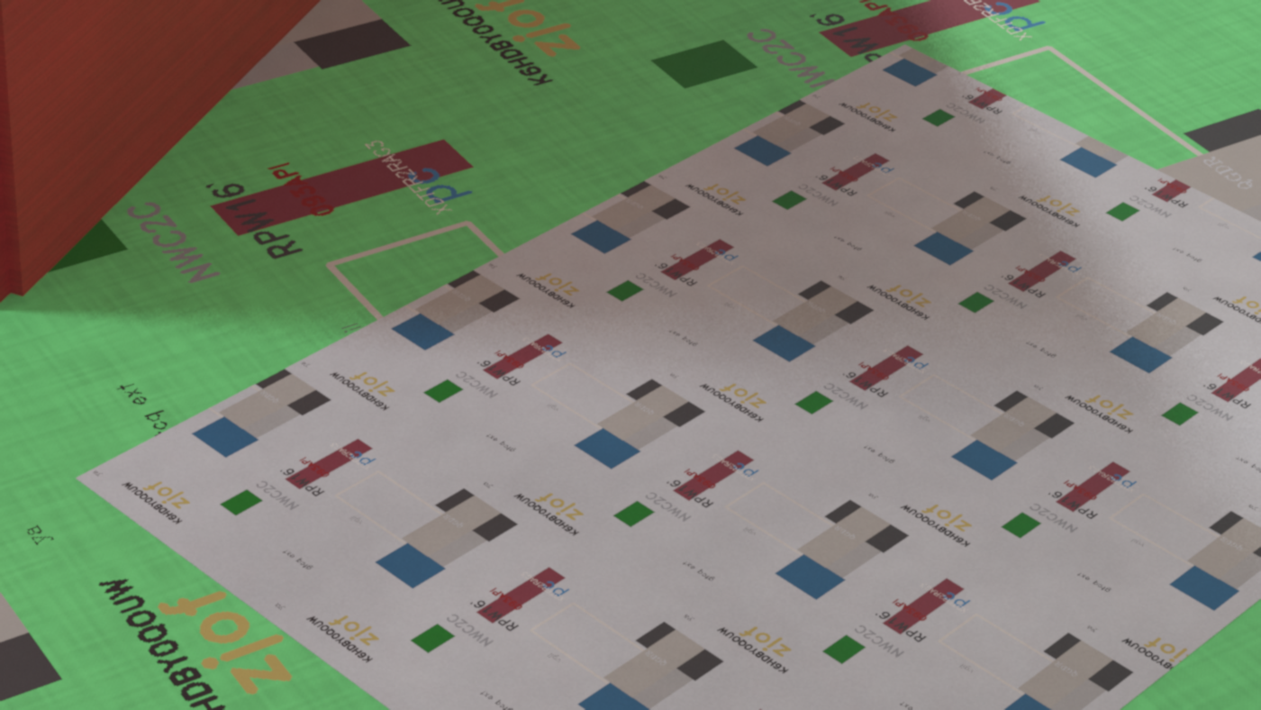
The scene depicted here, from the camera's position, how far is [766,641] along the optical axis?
656mm

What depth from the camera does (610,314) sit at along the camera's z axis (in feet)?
2.469

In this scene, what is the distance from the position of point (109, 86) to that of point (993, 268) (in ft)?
0.750

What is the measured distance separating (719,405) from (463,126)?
0.138m

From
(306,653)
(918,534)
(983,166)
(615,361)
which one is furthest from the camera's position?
(983,166)

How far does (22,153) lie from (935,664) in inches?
9.87

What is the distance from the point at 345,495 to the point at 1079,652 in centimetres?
16.8

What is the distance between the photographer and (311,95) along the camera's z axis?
0.829 meters

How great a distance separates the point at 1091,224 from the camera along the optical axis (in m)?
0.798

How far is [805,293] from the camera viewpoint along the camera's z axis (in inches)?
30.10

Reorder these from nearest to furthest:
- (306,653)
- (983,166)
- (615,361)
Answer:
(306,653), (615,361), (983,166)

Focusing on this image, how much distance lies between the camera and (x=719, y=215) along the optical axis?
79.1cm

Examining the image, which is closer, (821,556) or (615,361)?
(821,556)

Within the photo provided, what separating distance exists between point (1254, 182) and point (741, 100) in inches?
5.56

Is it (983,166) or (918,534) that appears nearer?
(918,534)

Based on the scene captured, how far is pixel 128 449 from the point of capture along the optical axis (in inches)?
27.49

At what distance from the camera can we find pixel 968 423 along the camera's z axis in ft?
2.376

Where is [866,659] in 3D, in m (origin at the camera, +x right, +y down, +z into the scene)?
(0.051, 0.066, 0.653)

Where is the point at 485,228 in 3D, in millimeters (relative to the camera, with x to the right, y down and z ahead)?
(-37, -33, 781)

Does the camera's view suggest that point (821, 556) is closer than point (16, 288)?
Yes

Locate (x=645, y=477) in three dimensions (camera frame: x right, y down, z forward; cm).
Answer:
(0.3, 2.8, 70.0)

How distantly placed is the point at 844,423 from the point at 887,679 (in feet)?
0.296

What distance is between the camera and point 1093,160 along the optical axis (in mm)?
824
